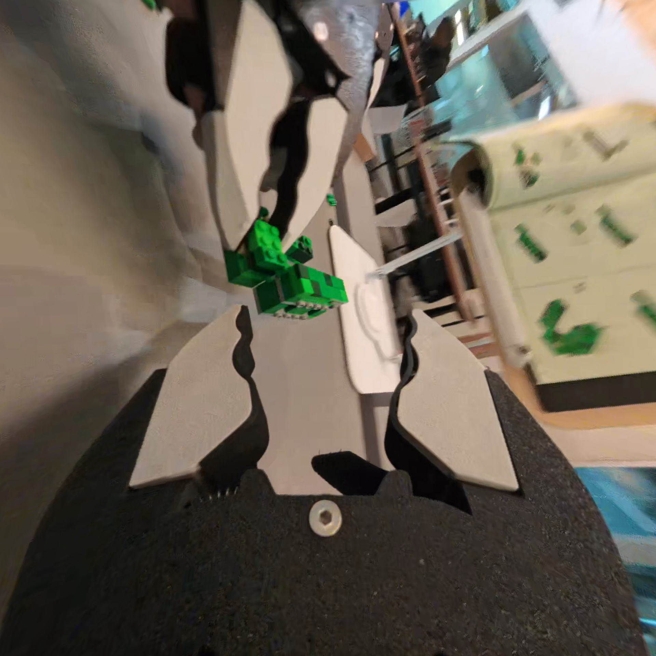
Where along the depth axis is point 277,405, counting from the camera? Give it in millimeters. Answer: Its depth is about 203 mm.
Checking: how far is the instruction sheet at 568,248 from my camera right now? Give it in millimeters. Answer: Depth: 284 mm.
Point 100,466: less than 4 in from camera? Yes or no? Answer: yes
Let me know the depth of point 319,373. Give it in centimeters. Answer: Roughly 26.0 cm.
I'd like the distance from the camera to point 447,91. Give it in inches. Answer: Approximately 175.1 in.
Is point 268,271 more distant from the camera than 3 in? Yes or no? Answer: yes
